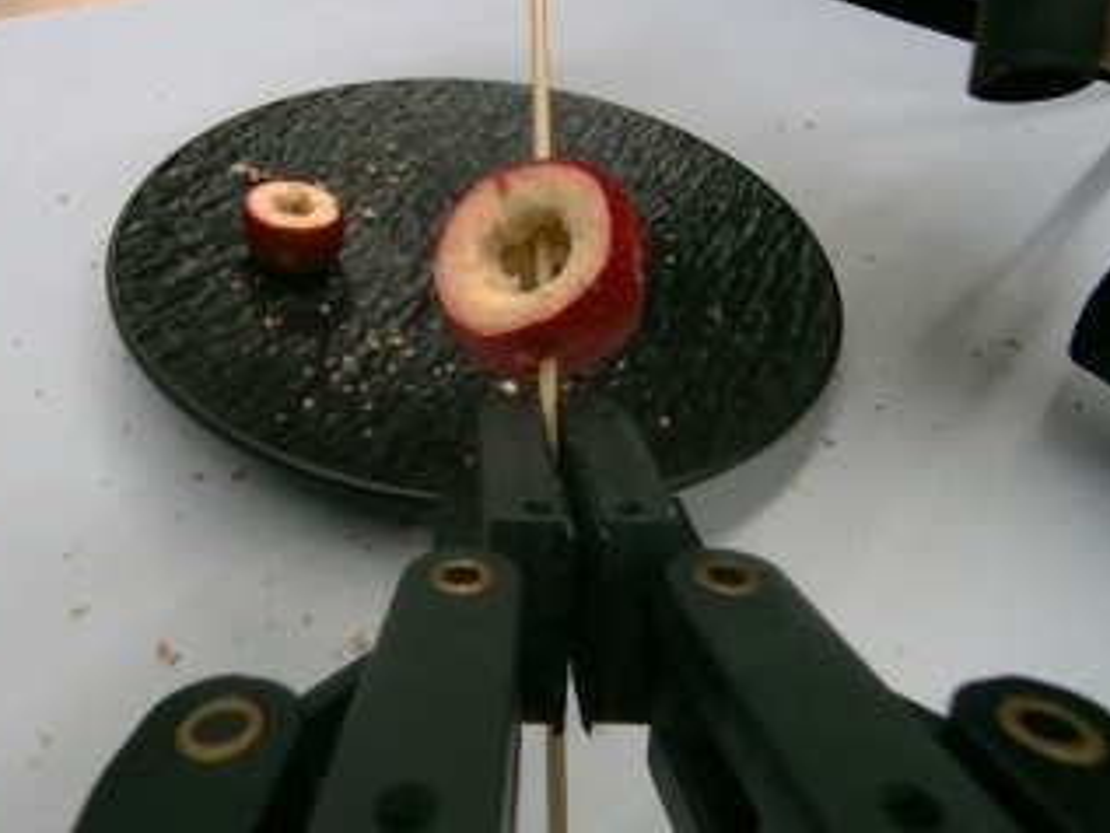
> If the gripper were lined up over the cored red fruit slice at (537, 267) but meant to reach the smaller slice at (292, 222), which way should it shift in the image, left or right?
left
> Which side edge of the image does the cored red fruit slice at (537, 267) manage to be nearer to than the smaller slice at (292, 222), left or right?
right
